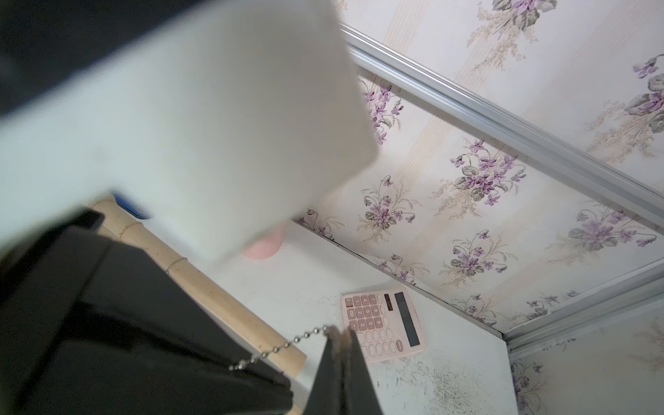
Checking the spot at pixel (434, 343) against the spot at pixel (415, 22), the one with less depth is the spot at pixel (415, 22).
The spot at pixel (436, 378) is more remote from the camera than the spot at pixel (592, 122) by 144 mm.
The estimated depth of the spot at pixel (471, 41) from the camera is 326 mm.
